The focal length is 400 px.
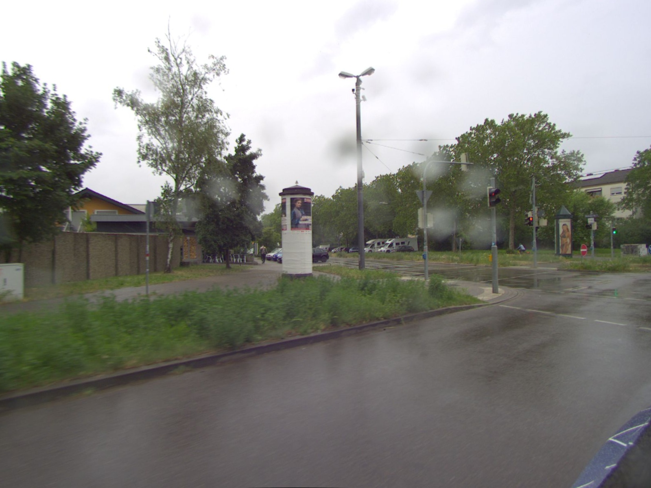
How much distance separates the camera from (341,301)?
24.9ft

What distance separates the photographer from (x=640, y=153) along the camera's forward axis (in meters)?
45.1

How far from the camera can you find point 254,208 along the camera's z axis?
86.8 ft

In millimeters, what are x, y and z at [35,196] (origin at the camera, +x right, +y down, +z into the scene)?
(-9680, -1530, 12845)

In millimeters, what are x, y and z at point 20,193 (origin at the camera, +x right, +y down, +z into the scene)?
(-9388, -1504, 11805)

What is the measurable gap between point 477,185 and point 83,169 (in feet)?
155

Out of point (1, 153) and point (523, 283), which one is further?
point (523, 283)

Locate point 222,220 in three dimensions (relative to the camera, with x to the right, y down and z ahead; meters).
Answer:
(-6.39, -1.39, 24.62)

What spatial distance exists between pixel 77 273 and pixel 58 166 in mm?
7083

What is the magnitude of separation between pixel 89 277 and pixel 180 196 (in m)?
8.93

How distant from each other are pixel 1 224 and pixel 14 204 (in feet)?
3.66

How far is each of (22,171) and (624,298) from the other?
55.2 feet

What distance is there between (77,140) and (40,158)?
180cm

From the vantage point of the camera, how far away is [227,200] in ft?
85.5

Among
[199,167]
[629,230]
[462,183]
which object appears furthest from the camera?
[629,230]

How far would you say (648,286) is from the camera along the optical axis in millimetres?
13439

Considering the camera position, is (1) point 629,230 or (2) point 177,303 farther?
(1) point 629,230

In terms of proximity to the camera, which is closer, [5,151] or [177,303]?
[177,303]

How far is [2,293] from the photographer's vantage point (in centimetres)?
1044

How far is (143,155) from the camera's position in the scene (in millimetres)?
20608

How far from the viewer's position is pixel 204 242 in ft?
83.0

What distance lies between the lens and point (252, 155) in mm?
25725

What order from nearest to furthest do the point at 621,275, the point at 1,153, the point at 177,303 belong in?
1. the point at 177,303
2. the point at 1,153
3. the point at 621,275
